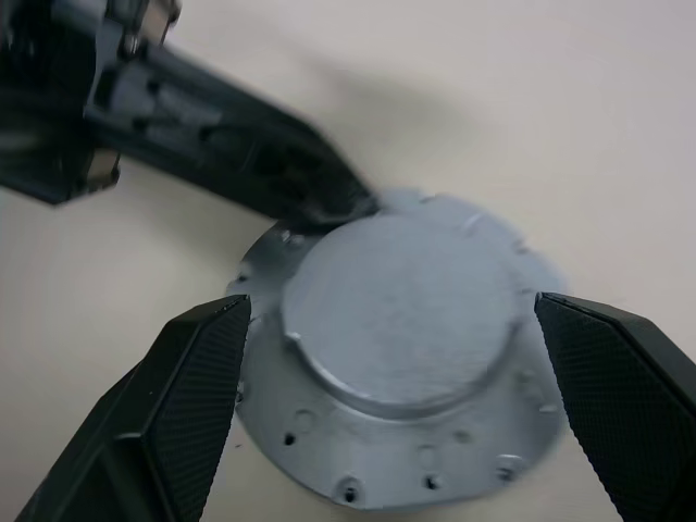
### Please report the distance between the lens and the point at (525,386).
~11.1 centimeters

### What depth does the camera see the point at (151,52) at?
~10.3 centimeters

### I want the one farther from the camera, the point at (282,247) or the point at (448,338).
The point at (282,247)

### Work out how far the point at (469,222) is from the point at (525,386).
~5.3 centimeters

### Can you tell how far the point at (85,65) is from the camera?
~9.8 centimeters

